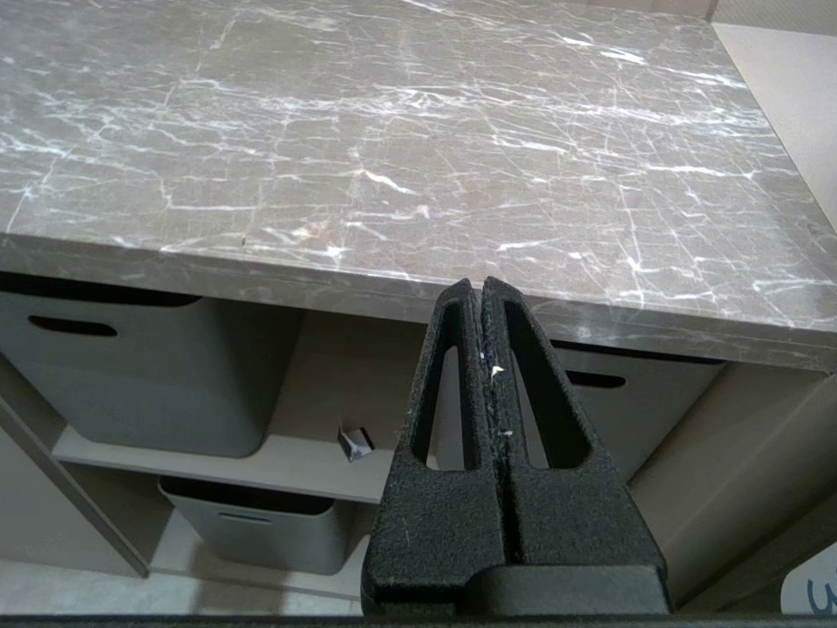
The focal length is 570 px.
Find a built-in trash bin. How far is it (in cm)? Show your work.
Position in the image: (265, 529)
Edges: (184, 517), (348, 539)
Size in the image = sqrt((348 - 184)^2 + (539 - 517)^2) = 165 px
Actual size: about 24.8 cm
Distance from the camera = focal length * actual size / size in the image = 570 * 24.8 / 165 = 85.7 cm
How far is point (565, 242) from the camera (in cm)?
36.6
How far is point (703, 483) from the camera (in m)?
0.52
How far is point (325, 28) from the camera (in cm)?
57.7
